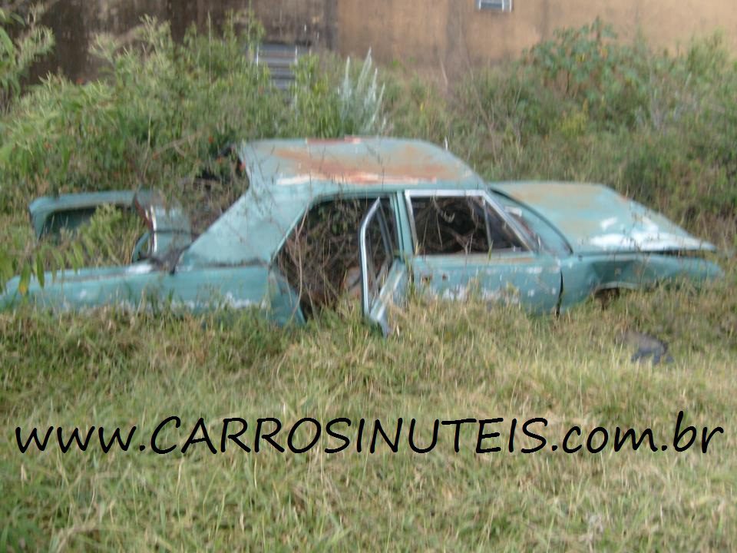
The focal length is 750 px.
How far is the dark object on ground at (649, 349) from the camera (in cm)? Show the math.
Edge pixels: (620, 342), (668, 347)
Actual size ≈ 27.2 cm
Size in pixels = √((668 − 620)² + (347 − 342)²) = 48 px
Distance from the camera = focal length × actual size / size in pixels = 750 × 27.2 / 48 = 425.0 cm
